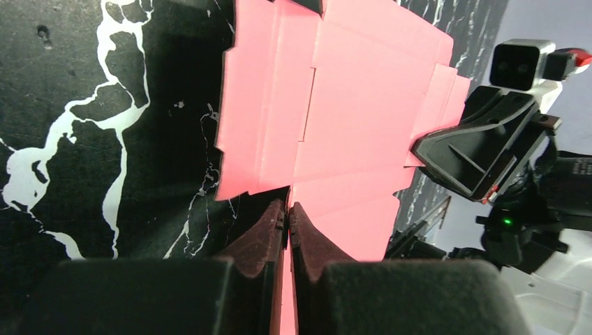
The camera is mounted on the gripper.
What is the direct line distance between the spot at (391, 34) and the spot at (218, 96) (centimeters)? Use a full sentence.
distance from the spot at (391, 34) to the spot at (218, 96) is roughly 10.5 cm

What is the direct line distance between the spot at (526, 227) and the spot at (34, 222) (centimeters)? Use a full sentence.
distance from the spot at (526, 227) to the spot at (34, 222) is roughly 42.6 cm

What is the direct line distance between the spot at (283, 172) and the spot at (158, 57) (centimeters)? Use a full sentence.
distance from the spot at (283, 172) to the spot at (158, 57) is roughly 7.4 cm

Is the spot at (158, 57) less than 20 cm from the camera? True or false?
true

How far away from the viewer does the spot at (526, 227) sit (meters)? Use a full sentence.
Measured from the camera, the spot at (526, 227) is 0.336 m away.

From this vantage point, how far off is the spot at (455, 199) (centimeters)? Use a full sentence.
The distance from the camera to the spot at (455, 199) is 74.5 cm.

